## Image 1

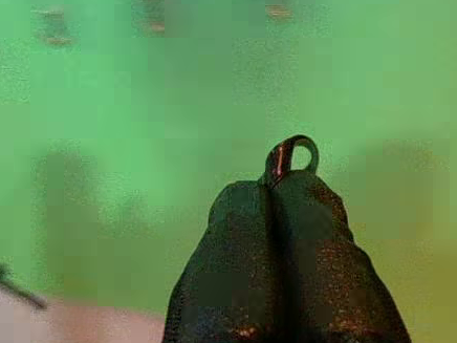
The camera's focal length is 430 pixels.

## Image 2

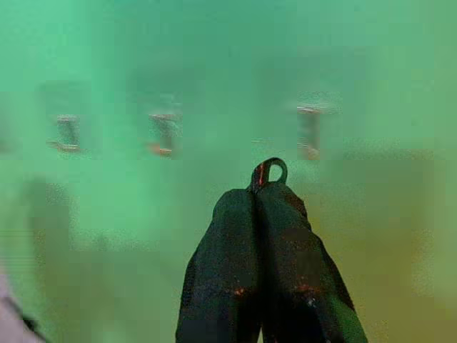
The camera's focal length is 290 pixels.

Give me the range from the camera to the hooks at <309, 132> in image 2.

144 mm

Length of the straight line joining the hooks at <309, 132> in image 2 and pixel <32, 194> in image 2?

266 mm

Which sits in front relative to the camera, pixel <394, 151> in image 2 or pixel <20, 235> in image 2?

pixel <394, 151> in image 2

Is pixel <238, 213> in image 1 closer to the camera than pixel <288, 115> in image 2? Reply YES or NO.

YES

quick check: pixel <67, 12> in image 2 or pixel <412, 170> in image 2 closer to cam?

pixel <412, 170> in image 2

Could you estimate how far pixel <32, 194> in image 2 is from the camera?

275 mm

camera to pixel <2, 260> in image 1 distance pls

476 mm

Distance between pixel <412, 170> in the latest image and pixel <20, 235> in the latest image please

365 mm

